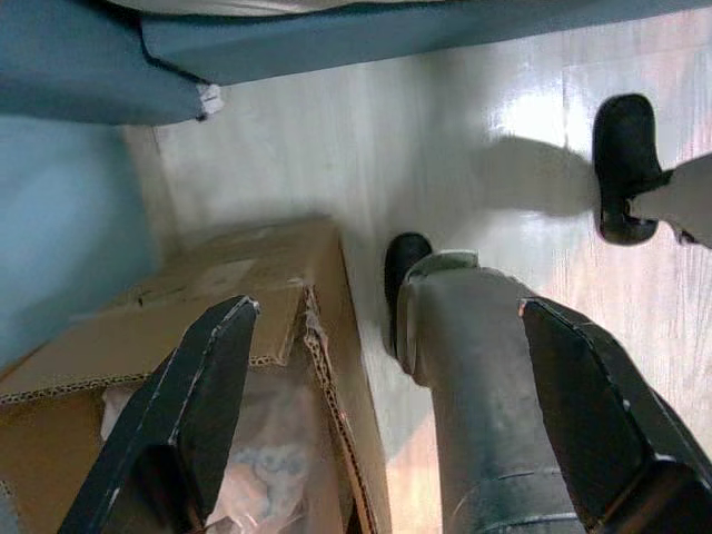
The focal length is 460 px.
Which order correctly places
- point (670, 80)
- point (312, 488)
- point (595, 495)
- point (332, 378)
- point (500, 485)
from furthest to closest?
point (670, 80) > point (312, 488) > point (332, 378) > point (500, 485) > point (595, 495)

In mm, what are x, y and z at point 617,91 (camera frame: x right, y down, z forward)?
(338, -229, 586)

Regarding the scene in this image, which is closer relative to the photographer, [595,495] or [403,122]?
[595,495]

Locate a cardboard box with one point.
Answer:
(134, 336)

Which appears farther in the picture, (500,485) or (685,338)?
(685,338)

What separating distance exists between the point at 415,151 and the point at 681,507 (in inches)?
23.14

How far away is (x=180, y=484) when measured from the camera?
7.1 cm

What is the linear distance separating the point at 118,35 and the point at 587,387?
1.533 ft

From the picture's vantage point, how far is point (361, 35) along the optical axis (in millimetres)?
464

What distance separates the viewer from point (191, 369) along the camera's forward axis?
0.08 meters

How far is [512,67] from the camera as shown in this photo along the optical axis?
58.5 cm

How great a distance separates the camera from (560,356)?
0.301ft

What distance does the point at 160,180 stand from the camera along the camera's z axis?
2.087 ft

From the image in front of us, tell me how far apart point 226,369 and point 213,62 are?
0.49 meters

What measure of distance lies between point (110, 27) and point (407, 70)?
1.146ft

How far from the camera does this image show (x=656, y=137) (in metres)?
0.60

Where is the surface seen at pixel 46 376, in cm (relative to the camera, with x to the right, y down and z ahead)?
(-19.0, 6.7, 27.3)

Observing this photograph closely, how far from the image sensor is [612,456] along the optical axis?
73 millimetres
